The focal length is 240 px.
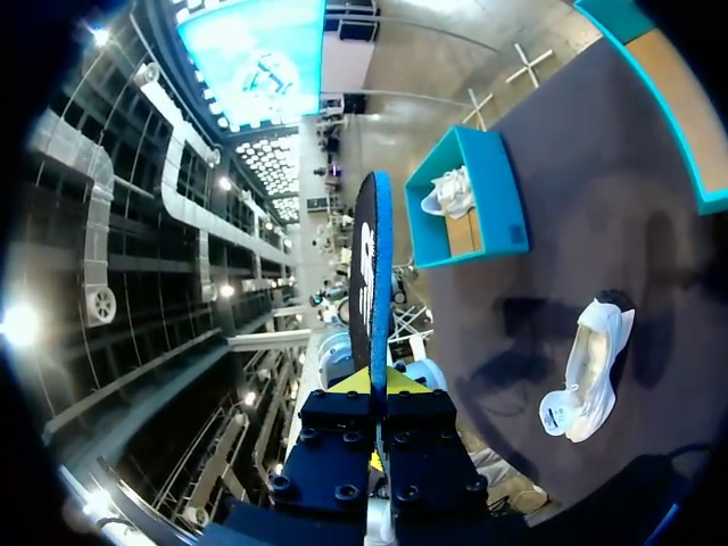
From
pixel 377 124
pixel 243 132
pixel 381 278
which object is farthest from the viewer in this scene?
pixel 243 132

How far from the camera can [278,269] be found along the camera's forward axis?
23.200ft

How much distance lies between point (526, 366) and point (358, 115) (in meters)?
6.292

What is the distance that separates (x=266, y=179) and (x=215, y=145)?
208.3 cm

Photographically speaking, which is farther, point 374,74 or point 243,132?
point 243,132

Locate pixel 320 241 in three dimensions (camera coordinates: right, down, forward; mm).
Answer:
(-1739, -1107, 6761)

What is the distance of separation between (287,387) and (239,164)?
7.227 metres

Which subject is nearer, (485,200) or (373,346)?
(373,346)

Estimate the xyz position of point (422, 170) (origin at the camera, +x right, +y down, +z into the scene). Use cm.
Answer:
(12.7, -32.9, 65.8)

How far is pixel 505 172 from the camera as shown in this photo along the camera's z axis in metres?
0.458

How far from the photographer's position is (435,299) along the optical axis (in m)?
1.001

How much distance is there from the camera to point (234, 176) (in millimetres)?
5833

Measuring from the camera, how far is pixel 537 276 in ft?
1.475

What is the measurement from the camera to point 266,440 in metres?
5.153

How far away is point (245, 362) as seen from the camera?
225.19 inches

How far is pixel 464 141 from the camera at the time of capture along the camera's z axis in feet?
1.431

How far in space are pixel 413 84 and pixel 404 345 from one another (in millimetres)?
3245

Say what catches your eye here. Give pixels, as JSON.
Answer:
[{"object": "insole", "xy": [370, 274]}]
